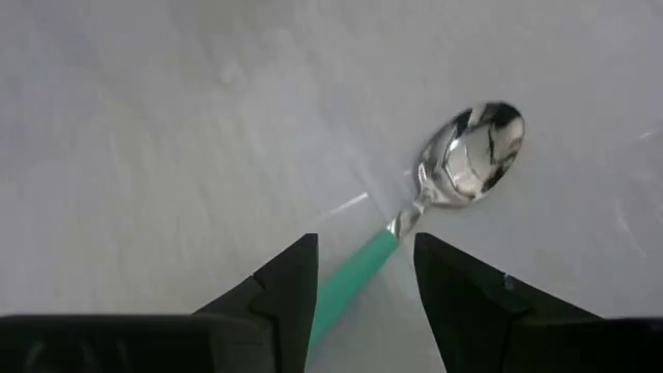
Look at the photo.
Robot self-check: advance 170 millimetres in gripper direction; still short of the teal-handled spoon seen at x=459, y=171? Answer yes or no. No
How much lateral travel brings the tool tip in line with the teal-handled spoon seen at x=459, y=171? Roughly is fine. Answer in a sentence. In the left-right direction, the teal-handled spoon seen at x=459, y=171 is displaced from the claw by 5 centimetres to the right.
